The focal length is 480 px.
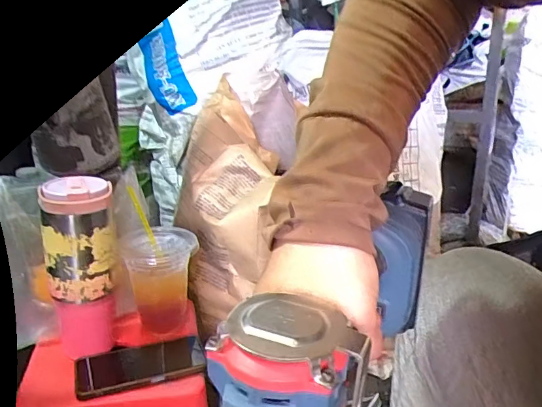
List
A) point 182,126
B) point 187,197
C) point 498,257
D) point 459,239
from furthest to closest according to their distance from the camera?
point 459,239, point 182,126, point 187,197, point 498,257

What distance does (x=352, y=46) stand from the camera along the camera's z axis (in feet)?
0.929

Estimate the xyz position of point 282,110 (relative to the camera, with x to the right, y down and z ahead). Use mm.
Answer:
(24, -202, 1033)

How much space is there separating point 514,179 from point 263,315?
5.145 ft

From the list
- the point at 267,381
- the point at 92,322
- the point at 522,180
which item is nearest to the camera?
the point at 267,381

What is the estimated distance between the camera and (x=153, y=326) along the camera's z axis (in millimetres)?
685

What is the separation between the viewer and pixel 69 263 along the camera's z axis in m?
0.580

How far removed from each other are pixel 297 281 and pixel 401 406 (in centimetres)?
31.8

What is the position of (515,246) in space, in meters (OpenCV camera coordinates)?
(0.484, 0.085, 0.945)

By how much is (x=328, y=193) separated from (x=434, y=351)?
10.78 inches

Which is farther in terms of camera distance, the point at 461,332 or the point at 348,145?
the point at 461,332

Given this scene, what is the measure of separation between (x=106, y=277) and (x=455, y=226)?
109.4cm

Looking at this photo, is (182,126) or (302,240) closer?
(302,240)

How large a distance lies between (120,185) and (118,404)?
299 mm

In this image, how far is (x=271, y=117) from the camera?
104.0 cm

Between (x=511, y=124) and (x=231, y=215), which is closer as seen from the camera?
(x=231, y=215)

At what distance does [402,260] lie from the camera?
327 mm

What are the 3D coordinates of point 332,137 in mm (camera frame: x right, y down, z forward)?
(33, -36, 259)

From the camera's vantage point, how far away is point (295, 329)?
0.199 meters

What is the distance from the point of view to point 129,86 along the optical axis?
117.7 cm

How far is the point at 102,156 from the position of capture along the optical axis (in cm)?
65.8

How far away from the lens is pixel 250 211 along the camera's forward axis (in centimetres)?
80.2

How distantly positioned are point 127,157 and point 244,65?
43.6cm
